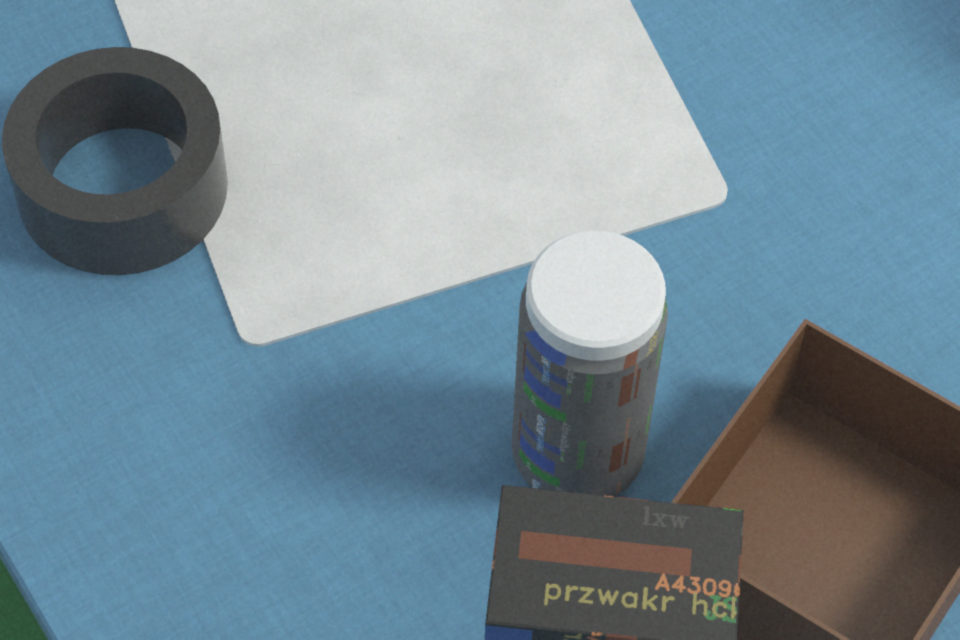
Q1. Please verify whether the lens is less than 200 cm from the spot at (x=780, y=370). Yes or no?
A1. Yes

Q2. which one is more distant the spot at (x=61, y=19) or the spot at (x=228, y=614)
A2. The spot at (x=61, y=19)

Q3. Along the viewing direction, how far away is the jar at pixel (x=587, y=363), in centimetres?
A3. 96.6 cm

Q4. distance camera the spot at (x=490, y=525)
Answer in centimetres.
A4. 107.3 cm

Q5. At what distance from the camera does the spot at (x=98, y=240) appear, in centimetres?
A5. 111.4 cm

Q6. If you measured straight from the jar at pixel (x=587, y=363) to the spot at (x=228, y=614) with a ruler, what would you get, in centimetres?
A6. 21.7 cm

